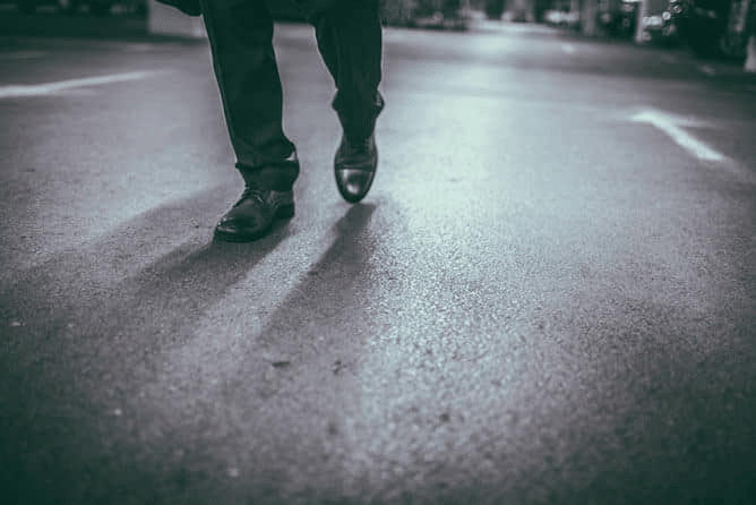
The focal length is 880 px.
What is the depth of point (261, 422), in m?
1.65
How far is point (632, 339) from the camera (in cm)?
187.7
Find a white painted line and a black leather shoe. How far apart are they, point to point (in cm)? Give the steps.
White painted line: pixel (678, 135), depth ~ 359.7 cm
Black leather shoe: pixel (260, 200), depth ~ 228.1 cm
Offset in the image plane ~ 157.2 cm
Depth offset = 359.7 - 228.1 = 131.6 cm
Straight-line distance = sqrt(offset in the image plane**2 + depth offset**2) = sqrt(157.2**2 + 131.6**2) = 205.0 cm
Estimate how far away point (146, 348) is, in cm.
179.7
